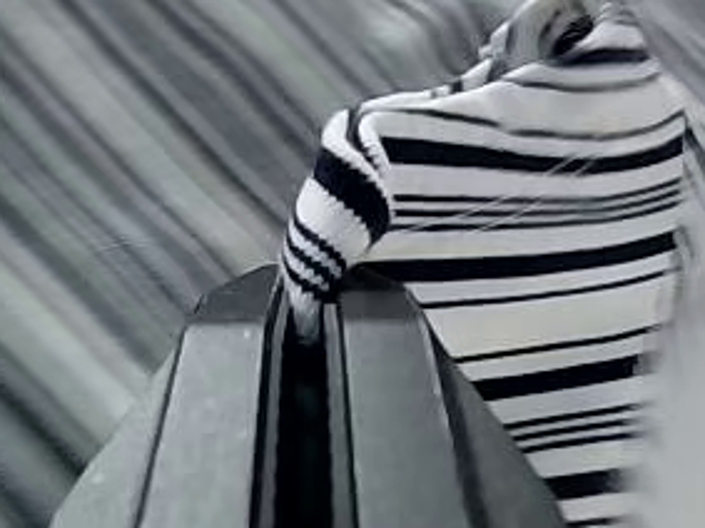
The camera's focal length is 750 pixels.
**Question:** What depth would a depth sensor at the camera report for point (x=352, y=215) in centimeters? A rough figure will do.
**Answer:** Its depth is about 9 cm.

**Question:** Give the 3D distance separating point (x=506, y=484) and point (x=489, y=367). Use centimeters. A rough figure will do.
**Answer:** 5 cm or so.

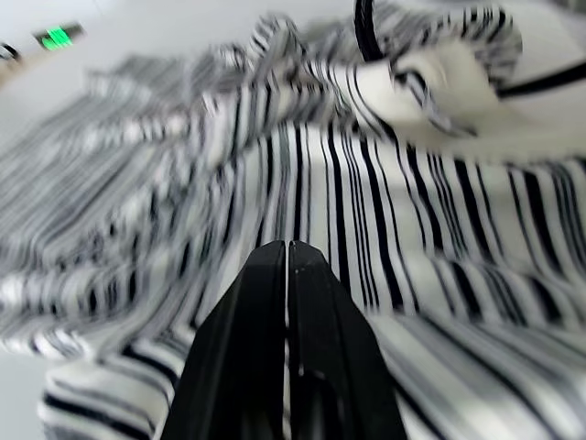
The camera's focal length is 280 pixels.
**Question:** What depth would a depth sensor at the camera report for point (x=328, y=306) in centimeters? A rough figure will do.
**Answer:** Its depth is about 6 cm.

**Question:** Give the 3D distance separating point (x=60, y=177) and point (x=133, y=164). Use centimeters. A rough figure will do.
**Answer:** 6 cm or so.

